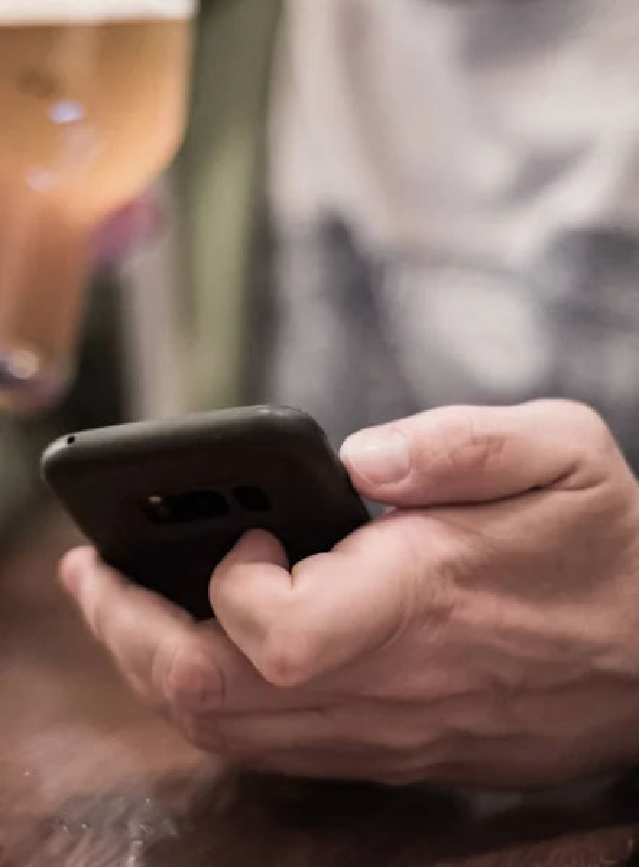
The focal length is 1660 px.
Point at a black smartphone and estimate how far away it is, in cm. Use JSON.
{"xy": [201, 493], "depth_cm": 40.2}
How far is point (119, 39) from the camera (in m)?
0.516
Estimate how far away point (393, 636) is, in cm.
39.9
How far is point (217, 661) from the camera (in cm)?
41.1
